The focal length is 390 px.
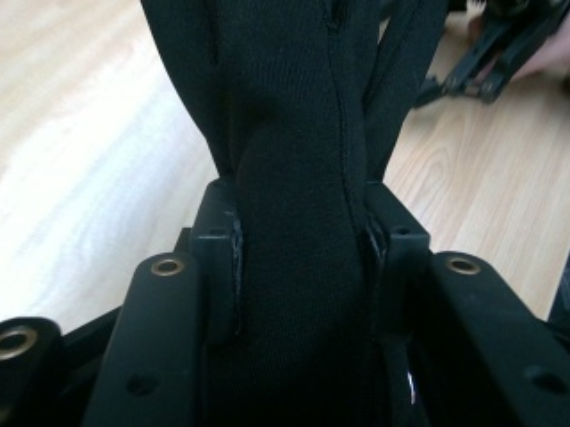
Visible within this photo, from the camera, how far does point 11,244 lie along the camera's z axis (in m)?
0.220

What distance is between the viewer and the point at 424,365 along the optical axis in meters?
0.077

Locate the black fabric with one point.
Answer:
[294, 223]

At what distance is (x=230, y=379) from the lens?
88mm

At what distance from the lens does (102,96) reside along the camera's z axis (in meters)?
0.261

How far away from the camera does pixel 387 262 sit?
0.082 metres

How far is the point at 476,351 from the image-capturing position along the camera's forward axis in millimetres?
58

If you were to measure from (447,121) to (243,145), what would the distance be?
0.889 ft

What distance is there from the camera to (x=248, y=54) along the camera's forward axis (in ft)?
0.274

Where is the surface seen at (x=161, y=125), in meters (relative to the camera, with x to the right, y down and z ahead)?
(-0.086, -0.061, 0.263)

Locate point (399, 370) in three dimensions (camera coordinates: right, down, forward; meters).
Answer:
(0.026, 0.035, 0.088)

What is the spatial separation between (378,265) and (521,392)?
0.119 feet

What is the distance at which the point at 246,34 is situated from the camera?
3.28 inches

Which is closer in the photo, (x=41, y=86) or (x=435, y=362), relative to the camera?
(x=435, y=362)

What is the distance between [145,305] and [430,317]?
5.3 centimetres

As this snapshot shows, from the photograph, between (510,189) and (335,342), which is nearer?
(335,342)

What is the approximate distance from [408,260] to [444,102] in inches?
11.05

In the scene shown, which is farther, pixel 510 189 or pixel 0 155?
pixel 510 189
